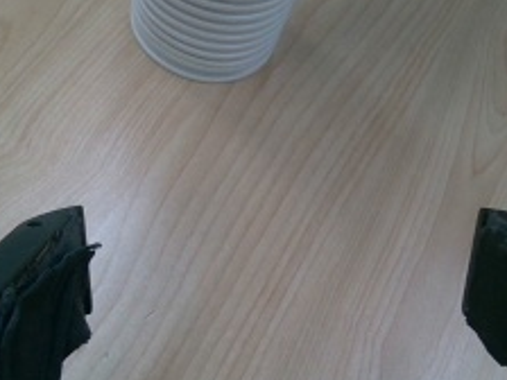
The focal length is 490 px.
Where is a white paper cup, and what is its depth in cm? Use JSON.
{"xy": [213, 3], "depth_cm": 18.9}
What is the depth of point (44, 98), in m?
0.208
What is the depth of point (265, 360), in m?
0.185
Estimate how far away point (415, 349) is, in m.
0.199
